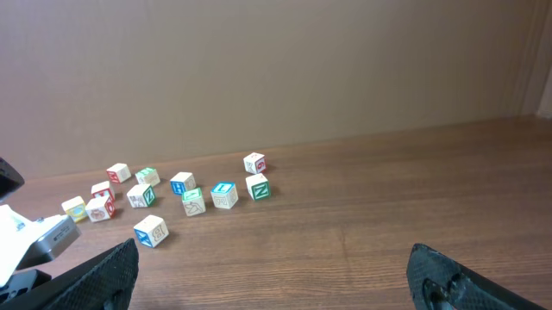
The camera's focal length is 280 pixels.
**Camera-to-pixel column 316, row 146 range in cm? Just the number.**
60.7

**Camera-to-pixel column 338, row 206 range in cm? Just the number.**
40.9

**Camera-to-pixel column 23, row 195 range in cm? Just the number.**
59.8

**Camera-to-pixel column 404, row 46 range in cm? Just the number.**
54.5

**Camera-to-pixel column 250, row 75 range in cm? Just the number.**
57.3

**Camera-to-pixel column 88, row 252 range in cm? Just the number.**
39.7

